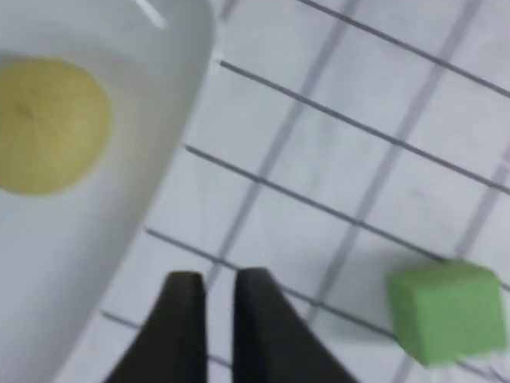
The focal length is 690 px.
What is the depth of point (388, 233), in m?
0.306
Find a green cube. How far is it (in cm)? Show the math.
Location: (446, 296)
Edges: (393, 321), (502, 303)
Size in pixels = √((502 - 393)² + (321 - 303)²) = 110 px
Real size ≈ 4.6 cm
Distance from the camera = focal length · real size / size in pixels = 690 · 4.6 / 110 = 28.9 cm
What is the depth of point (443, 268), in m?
0.294
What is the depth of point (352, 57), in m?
0.306
